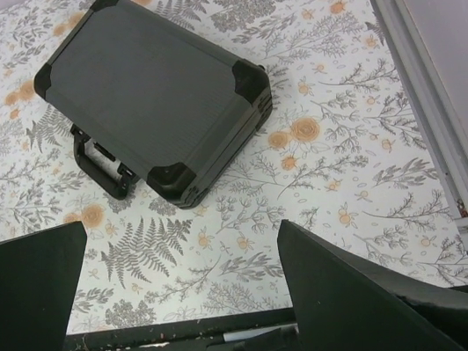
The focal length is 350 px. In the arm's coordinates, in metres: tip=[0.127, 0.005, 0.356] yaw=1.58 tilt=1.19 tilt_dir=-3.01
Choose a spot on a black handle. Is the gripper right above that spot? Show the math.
Black handle: at (117, 187)
Where the gripper would land: (261, 270)
Error right in the picture ≈ -0.205 m
Error up in the picture ≈ 0.130 m
Picture right, in the arm's axes = (cos(yaw), sin(yaw)) = (cos(1.58), sin(1.58)) = (-0.009, 1.000)
Picture up, in the arm's axes = (-sin(yaw), cos(yaw)) = (-1.000, -0.009)
Move = error right * picture right + error up * picture up = -0.205 * (-0.009, 1.000) + 0.130 * (-1.000, -0.009) = (-0.128, -0.206) m
New position = tip + move = (0.127, 0.005) + (-0.128, -0.206) = (-0.001, -0.201) m
Length of the move = sqrt((-0.128)^2 + (-0.206)^2) = 0.243 m
Lined up (within 0.02 m)? 0.243 >= 0.02, so no
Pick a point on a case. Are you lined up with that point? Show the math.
Case: at (167, 104)
Where the gripper would land: (261, 270)
Error right in the picture ≈ -0.097 m
Error up in the picture ≈ 0.217 m
Picture right, in the arm's axes = (cos(yaw), sin(yaw)) = (cos(1.58), sin(1.58)) = (-0.009, 1.000)
Picture up, in the arm's axes = (-sin(yaw), cos(yaw)) = (-1.000, -0.009)
Move = error right * picture right + error up * picture up = -0.097 * (-0.009, 1.000) + 0.217 * (-1.000, -0.009) = (-0.216, -0.099) m
New position = tip + move = (0.127, 0.005) + (-0.216, -0.099) = (-0.089, -0.094) m
Length of the move = sqrt((-0.216)^2 + (-0.099)^2) = 0.238 m
Lined up (within 0.02 m)? 0.238 >= 0.02, so no
